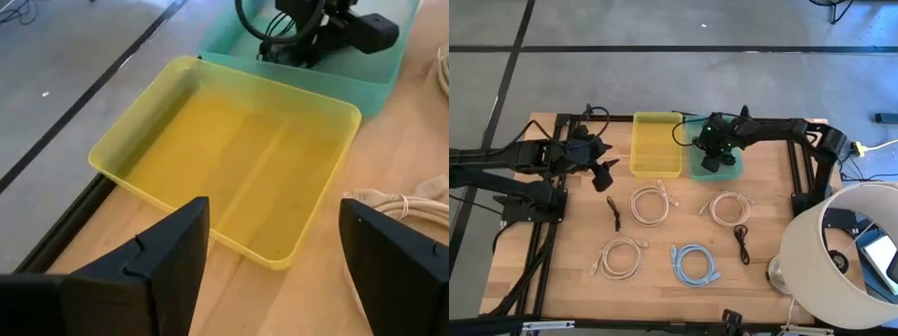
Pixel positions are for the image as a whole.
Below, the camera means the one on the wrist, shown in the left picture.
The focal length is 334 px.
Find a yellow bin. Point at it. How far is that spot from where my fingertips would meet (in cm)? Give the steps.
Where the fingertips would meet: pixel (273, 212), depth ≈ 11.0 cm
Yellow bin: pixel (231, 161), depth ≈ 41.8 cm
Forward = object depth − fingertip depth = 41.8 − 11.0 = 30.8 cm
Right of the fingertips ≈ -2.5 cm
Down from the fingertips ≈ -1.0 cm
Total distance = √(forward² + right² + down²) = √(30.8² + (-2.5)² + (-1.0)²) = 30.9 cm
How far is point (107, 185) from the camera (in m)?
0.42
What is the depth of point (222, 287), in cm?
33.7
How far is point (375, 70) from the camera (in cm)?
45.9
